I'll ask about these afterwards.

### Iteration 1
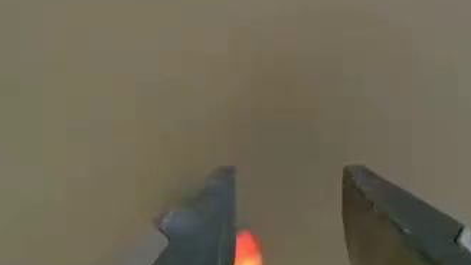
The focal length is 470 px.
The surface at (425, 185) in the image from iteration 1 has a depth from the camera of 7.2 inches.
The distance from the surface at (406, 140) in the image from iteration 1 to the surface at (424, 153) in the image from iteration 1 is 0.3 inches.

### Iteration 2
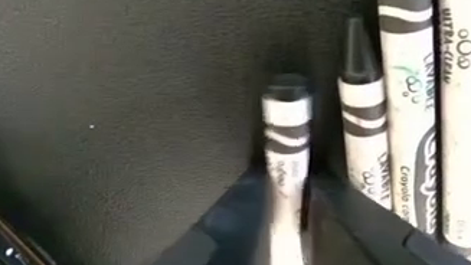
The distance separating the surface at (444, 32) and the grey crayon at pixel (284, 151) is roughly 1.4 inches.
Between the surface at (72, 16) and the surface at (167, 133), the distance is 1.2 inches.

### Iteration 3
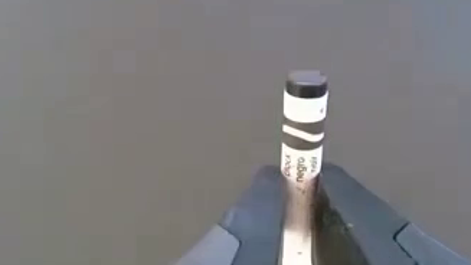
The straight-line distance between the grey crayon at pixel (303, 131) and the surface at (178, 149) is 5.0 inches.
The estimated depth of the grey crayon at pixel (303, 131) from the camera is 3.7 inches.
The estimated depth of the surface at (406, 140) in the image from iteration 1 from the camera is 7.1 inches.
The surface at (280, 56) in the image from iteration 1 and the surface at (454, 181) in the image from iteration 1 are 3.3 inches apart.
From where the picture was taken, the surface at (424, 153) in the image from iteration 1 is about 7.1 inches away.
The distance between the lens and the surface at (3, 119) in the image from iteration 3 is 8.9 inches.
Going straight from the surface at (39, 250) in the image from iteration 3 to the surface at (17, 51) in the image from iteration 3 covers 3.9 inches.
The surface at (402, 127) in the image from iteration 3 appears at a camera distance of 8.1 inches.
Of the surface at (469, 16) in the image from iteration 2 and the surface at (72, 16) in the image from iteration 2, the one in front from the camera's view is the surface at (469, 16) in the image from iteration 2.
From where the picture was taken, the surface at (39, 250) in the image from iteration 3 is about 8.3 inches away.
